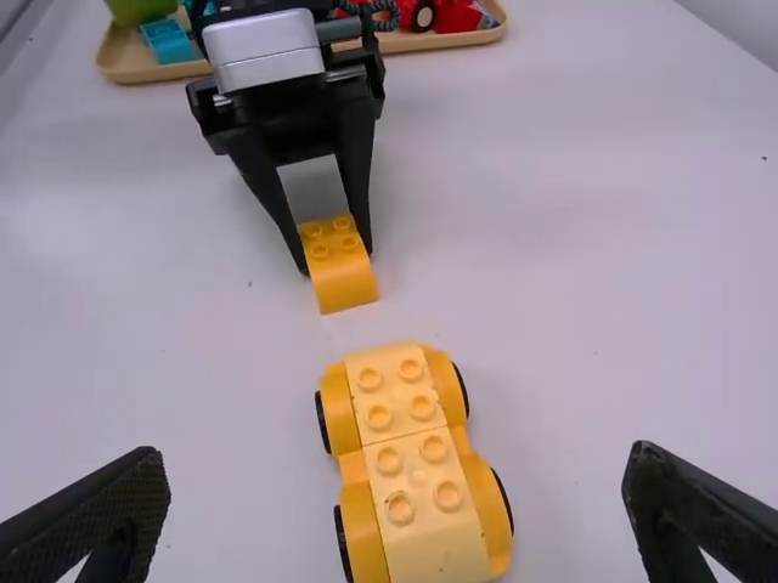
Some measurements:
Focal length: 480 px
Query: Horizontal and vertical move so the jaws point at the black wheel at (336,510)? Roughly is fine.
Result: To center the black wheel at (336,510) on the tool axis, the gripper moves 0.02 m to the left and 0.07 m down.
Query: The gripper needs to line up with the yellow-orange block at (336,254); what side-to-side move does that take? Roughly is fine.
Result: I need to move sideways to line up with the yellow-orange block at (336,254), and the move is 0.03 m to the left.
Query: How far in front of the tool tip does the yellow-orange block at (336,254) sit along the tool axis, ignoring sideways offset? Roughly is fine.
Result: Projected onto the approach axis, the distance from the fingertips to the yellow-orange block at (336,254) comes to 0.16 m.
